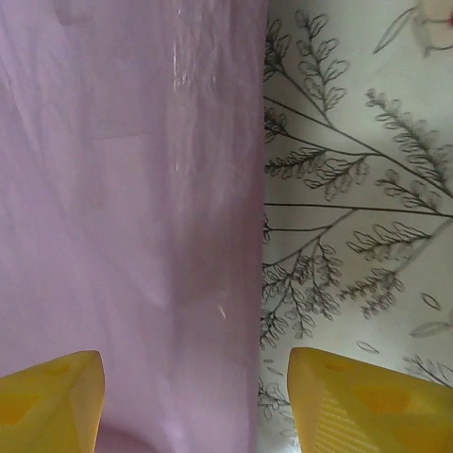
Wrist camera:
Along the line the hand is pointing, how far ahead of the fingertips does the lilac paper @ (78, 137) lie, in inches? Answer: about 2.3 inches
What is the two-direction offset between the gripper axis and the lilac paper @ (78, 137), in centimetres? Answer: left: 3.9 centimetres, up: 4.6 centimetres
